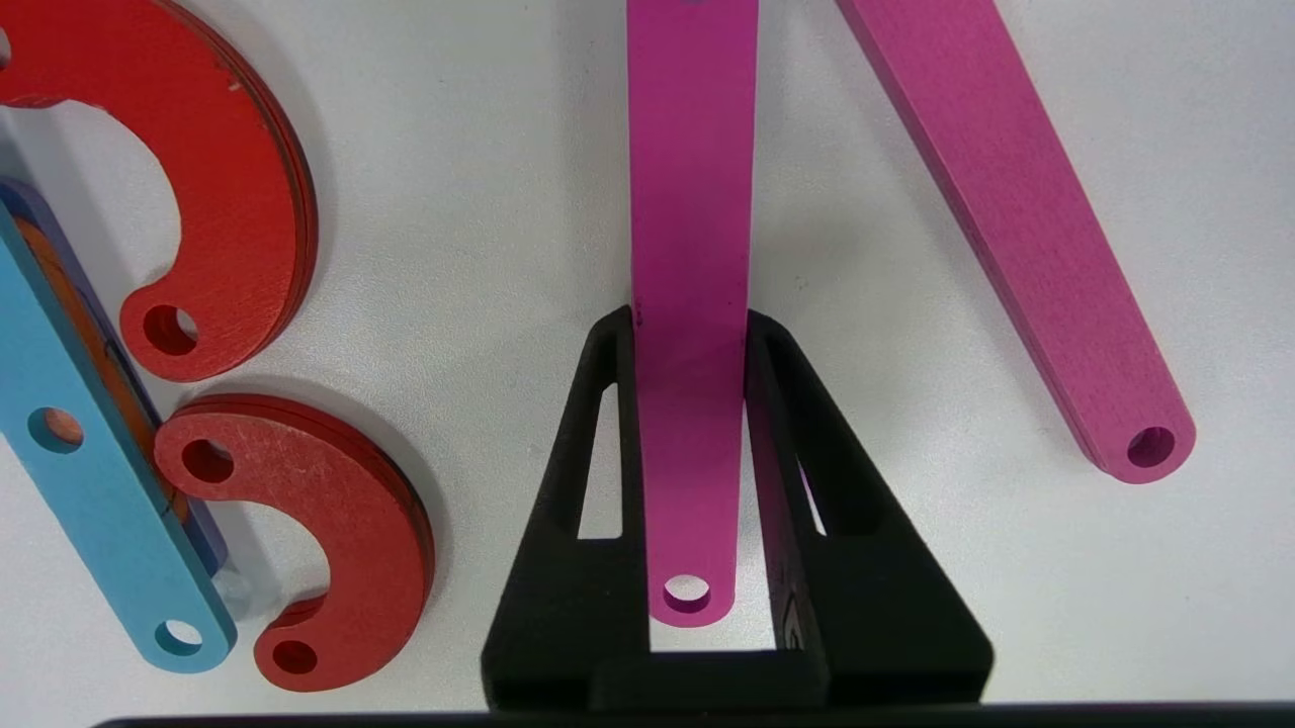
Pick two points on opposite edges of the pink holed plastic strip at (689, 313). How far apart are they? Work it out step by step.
True size ≈ 1.9 cm
Endpoints: (634, 313), (746, 313)
Size in the image = 746 − 634 = 112 px
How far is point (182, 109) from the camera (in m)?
0.105
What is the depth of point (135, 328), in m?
0.118
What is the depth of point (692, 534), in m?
0.127
